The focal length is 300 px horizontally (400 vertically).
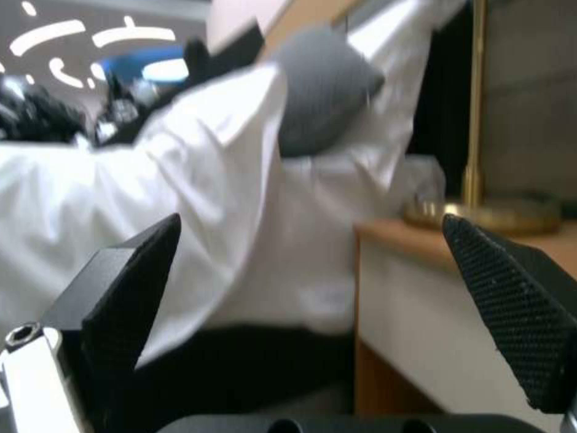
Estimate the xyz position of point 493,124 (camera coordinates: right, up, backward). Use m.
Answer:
(0.392, 0.132, -0.563)

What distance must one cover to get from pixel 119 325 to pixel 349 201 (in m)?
0.450

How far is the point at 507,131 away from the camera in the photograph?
54.2 centimetres

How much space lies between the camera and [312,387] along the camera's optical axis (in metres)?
0.535

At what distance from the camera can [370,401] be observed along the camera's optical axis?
0.541 m

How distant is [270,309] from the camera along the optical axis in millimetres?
465

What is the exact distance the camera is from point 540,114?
19.53 inches

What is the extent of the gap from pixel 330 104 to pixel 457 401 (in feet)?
1.239

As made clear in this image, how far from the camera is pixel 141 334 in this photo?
0.093m

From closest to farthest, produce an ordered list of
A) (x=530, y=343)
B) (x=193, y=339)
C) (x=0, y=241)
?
(x=530, y=343) → (x=0, y=241) → (x=193, y=339)

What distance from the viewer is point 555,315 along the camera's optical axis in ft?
0.233

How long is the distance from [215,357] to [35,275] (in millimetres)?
240

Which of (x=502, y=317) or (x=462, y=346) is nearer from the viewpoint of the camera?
(x=502, y=317)

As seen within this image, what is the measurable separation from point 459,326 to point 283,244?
9.75 inches

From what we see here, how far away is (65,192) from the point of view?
327mm

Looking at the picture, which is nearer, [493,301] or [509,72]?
[493,301]

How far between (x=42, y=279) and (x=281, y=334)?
0.321m

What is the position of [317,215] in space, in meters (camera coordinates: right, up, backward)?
(0.049, 0.001, -0.486)

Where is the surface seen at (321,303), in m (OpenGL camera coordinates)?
(0.056, -0.108, -0.496)

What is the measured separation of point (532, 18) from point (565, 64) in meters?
0.080

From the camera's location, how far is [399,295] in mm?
425

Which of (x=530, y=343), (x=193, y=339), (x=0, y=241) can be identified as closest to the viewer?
(x=530, y=343)
